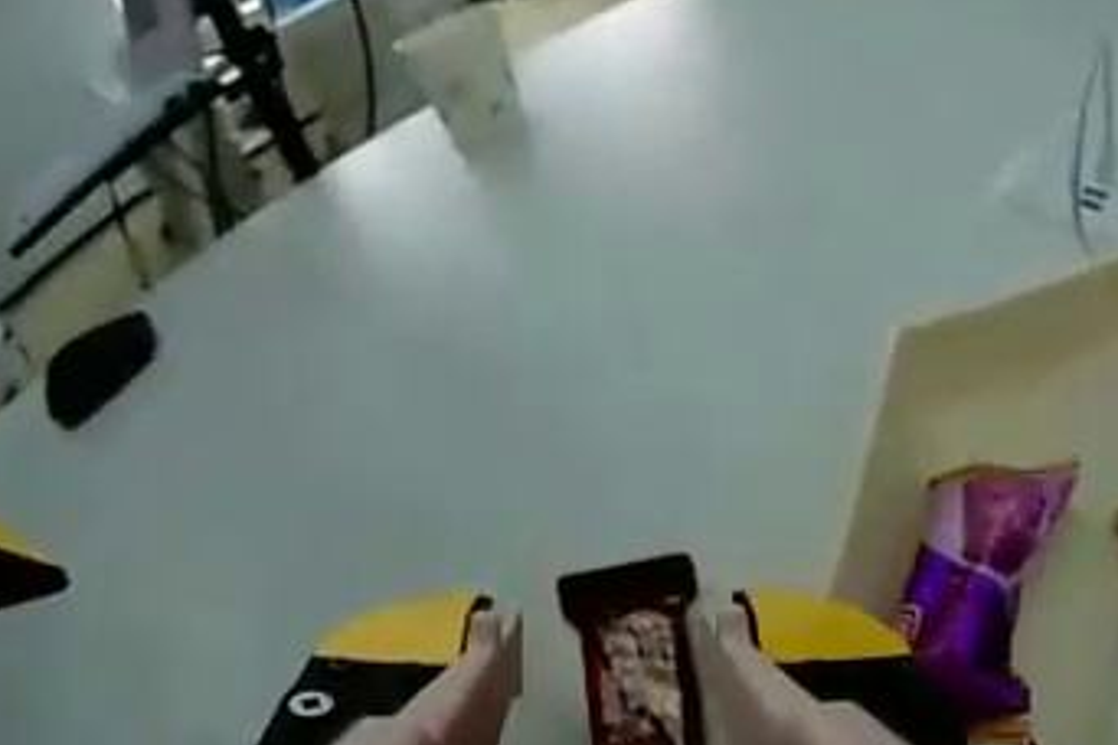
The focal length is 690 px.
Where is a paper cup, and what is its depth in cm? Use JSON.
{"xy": [452, 53], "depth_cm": 42.3}
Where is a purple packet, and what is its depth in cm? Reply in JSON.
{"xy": [998, 511], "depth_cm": 13.8}
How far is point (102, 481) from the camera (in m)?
0.286
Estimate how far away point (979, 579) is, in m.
0.127
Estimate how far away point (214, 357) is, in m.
0.349
